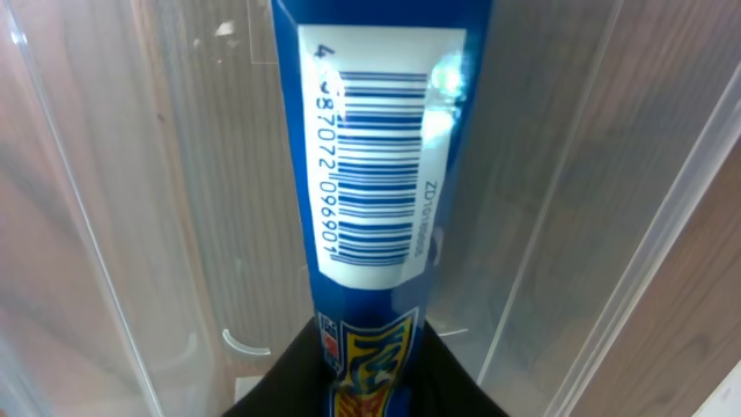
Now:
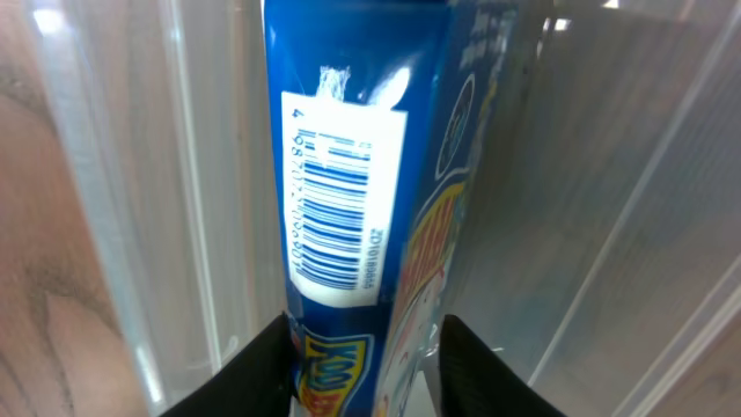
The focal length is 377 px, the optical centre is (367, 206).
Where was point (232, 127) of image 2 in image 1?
[156, 110]
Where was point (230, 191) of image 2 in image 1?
[165, 179]
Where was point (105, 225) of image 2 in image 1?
[33, 223]
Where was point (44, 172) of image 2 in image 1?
out of view
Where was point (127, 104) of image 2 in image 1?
[36, 90]
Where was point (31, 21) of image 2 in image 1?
out of view
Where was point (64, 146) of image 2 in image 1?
out of view
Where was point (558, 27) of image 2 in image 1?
out of view
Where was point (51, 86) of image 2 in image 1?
out of view
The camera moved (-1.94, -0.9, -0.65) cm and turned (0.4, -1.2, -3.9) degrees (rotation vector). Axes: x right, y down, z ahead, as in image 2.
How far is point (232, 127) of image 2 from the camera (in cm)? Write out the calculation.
Same point in image 1: (156, 110)
Lens distortion: small
With the camera's turn undone = (156, 110) rotated by (-0.4, 1.2, 3.9) degrees = (173, 100)
Shift in x = 173 − 232 = -59 px
Pixels from centre = 173 − 367 = -194 px
Depth = (focal length × move right − pixels from centre × move ahead) / shift = (377 × (-1.94) − (-194) × (-0.65)) / (-59) = (-731.38 − 126.1) / (-59) = -857.48 / (-59) = 14.5 cm
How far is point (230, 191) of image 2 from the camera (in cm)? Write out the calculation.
Same point in image 1: (165, 179)
Lens distortion: small
With the camera's turn undone = (165, 179) rotated by (-0.4, 1.2, 3.9) degrees = (177, 169)
Shift in x = 177 − 230 = -53 px
Pixels from centre = 177 − 367 = -190 px
Depth = (focal length × move right − pixels from centre × move ahead) / shift = (377 × (-1.94) − (-190) × (-0.65)) / (-53) = (-731.38 − 123.5) / (-53) = -854.88 / (-53) = 16.1 cm
